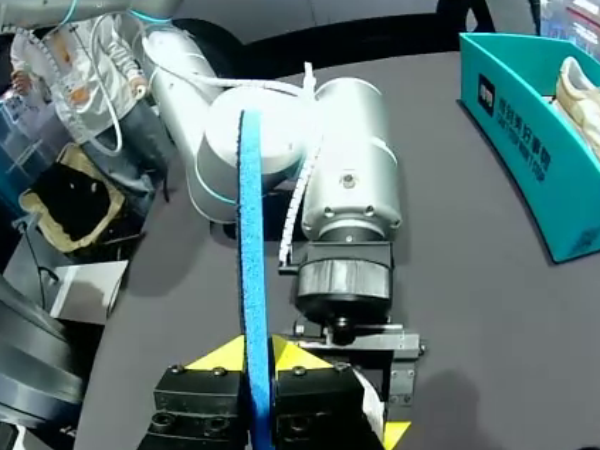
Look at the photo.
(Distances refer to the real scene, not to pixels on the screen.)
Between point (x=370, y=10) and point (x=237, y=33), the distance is 108 cm.
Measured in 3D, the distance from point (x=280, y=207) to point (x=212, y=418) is 37 cm.
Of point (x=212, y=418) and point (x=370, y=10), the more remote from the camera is point (x=370, y=10).
